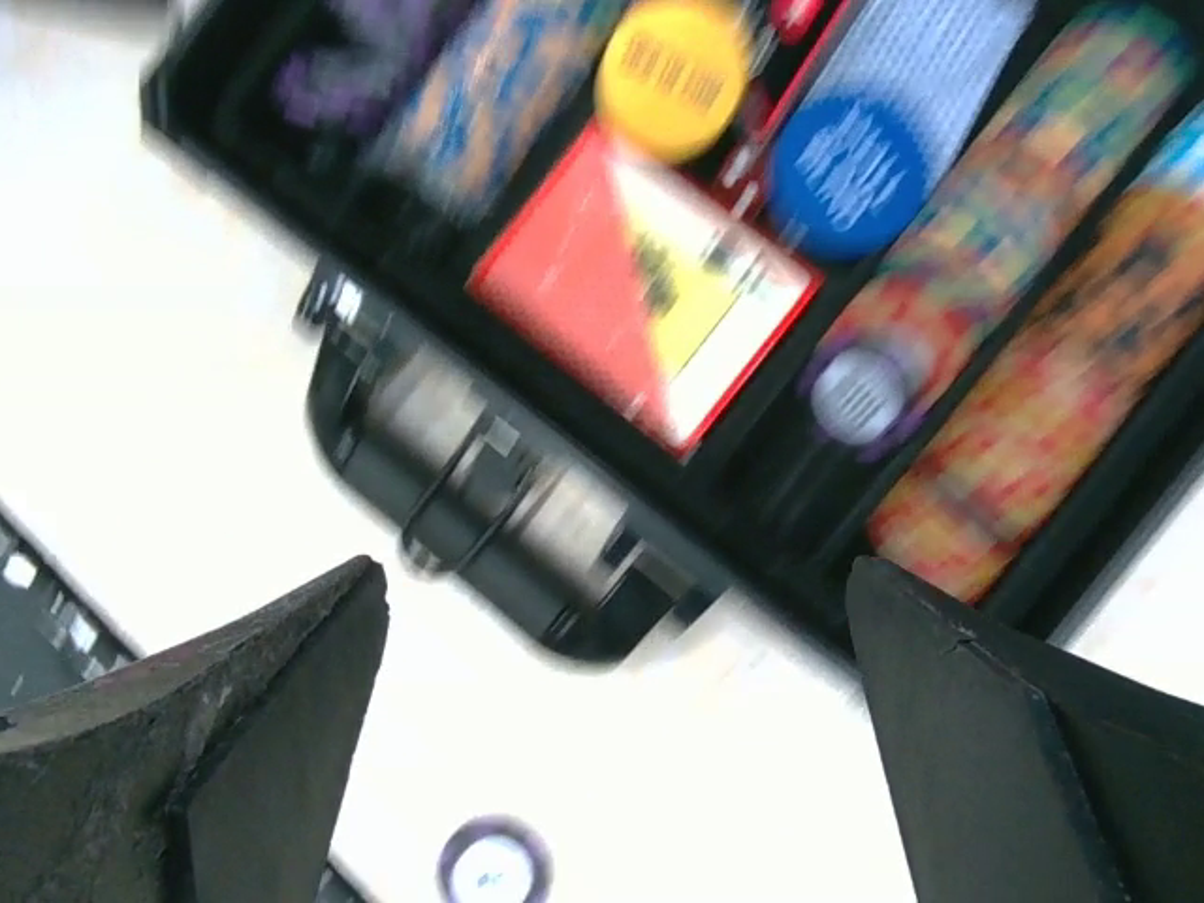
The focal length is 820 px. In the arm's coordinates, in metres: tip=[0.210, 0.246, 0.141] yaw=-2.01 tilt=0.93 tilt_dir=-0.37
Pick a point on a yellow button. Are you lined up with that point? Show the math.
Yellow button: pixel (674, 66)
Spot straight below the gripper: (654, 546)
Error right in the picture ≈ 0.006 m
Error up in the picture ≈ 0.145 m
Picture right, in the arm's axes = (cos(yaw), sin(yaw)) = (cos(-2.01), sin(-2.01)) = (-0.425, -0.905)
Picture up, in the arm's axes = (-sin(yaw), cos(yaw)) = (0.905, -0.425)
Move = error right × picture right + error up × picture up = 0.006 × (-0.425, -0.905) + 0.145 × (0.905, -0.425) = (0.129, -0.067) m
Goal = tip + move = (0.210, 0.246) + (0.129, -0.067) = (0.339, 0.179) m
Distance to move = √(0.129² + (-0.067)²) = 0.145 m
Lined up (within 0.02 m)? 0.145 ≥ 0.02, so no
